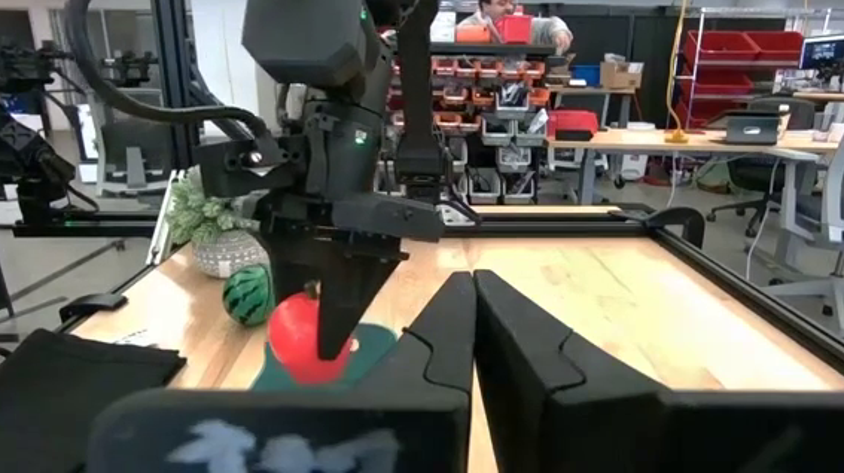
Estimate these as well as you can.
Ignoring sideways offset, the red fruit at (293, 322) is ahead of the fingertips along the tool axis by 17.6 centimeters.
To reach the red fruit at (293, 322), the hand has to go left.
